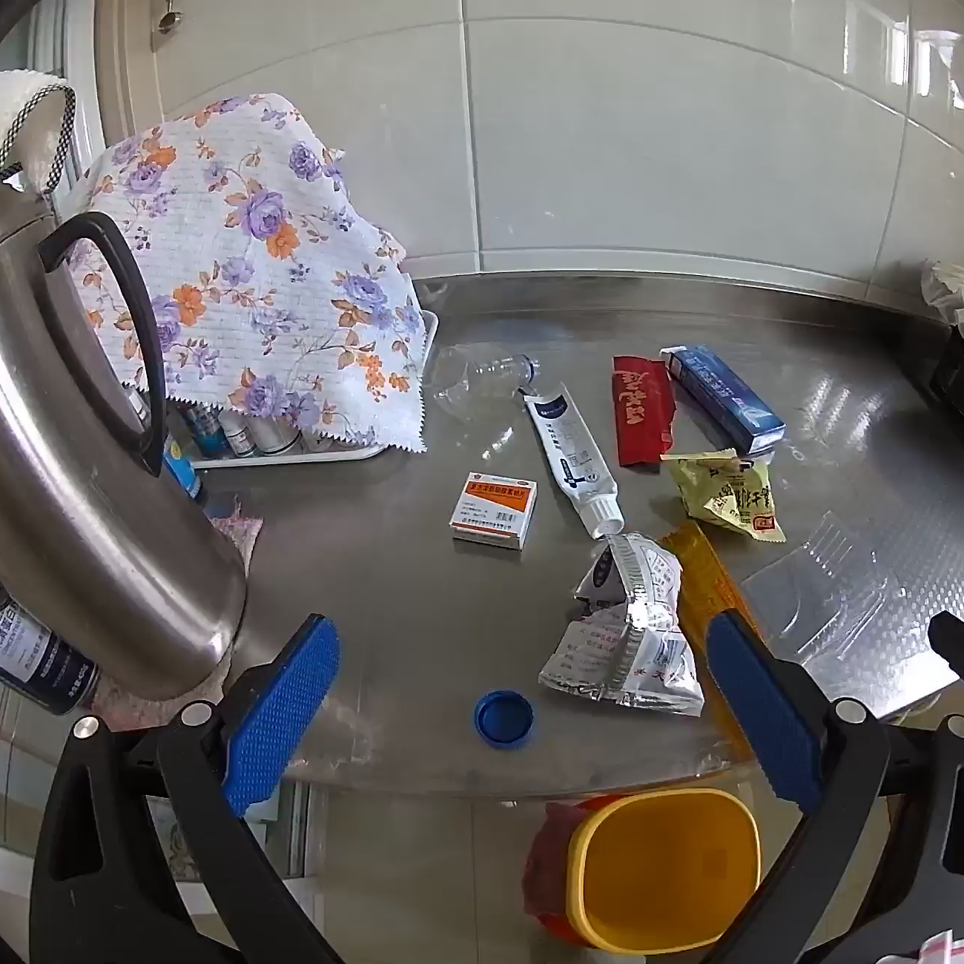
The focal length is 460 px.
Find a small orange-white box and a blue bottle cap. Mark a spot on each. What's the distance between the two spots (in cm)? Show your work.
Small orange-white box: pixel (494, 510), depth: about 30.3 cm
Blue bottle cap: pixel (502, 718), depth: about 22.1 cm
Offset across the image: about 10.8 cm
Depth offset = 30.3 - 22.1 = 8.2 cm
Distance = sqrt(offset across the image^2 + depth offset^2) = sqrt(10.8^2 + 8.2^2) = 13.6 cm
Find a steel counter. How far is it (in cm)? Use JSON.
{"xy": [393, 594], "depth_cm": 28.2}
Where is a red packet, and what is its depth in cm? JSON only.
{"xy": [641, 408], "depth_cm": 37.8}
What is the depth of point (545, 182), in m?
0.429
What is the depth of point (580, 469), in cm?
33.8
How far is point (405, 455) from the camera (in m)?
0.368
